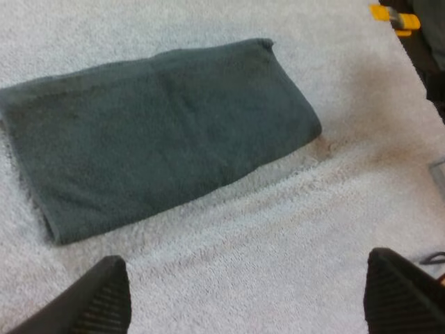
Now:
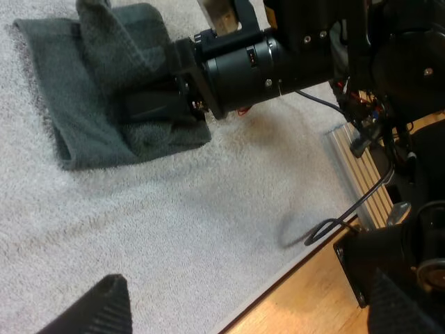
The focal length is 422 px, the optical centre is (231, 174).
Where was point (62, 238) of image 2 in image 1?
[177, 268]
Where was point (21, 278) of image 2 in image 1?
[142, 304]
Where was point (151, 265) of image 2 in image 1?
[255, 298]
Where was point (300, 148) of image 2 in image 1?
[407, 181]
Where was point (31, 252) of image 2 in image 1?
[151, 280]
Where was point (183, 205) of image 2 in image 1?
[286, 239]
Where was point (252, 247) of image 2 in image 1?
[357, 285]
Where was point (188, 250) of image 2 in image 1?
[291, 285]
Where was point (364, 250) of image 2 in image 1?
out of view
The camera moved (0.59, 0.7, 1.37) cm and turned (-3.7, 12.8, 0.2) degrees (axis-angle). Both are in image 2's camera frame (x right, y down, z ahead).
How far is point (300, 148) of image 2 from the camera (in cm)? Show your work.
In image 1: (407, 181)
Lens distortion: small
Corrected for the turn = (407, 181) rotated by (3.7, -12.8, -0.2) degrees = (304, 154)
Parallax in y = 154 - 148 = 6 px, too small to triangulate
Estimated depth ≈ 56.8 cm
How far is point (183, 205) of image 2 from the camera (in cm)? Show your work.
In image 1: (286, 239)
Lens distortion: small
Corrected for the turn = (286, 239) rotated by (3.7, -12.8, -0.2) degrees = (191, 211)
Parallax in x = 191 - 183 = 8 px, too small to triangulate
Estimated depth ≈ 40.7 cm
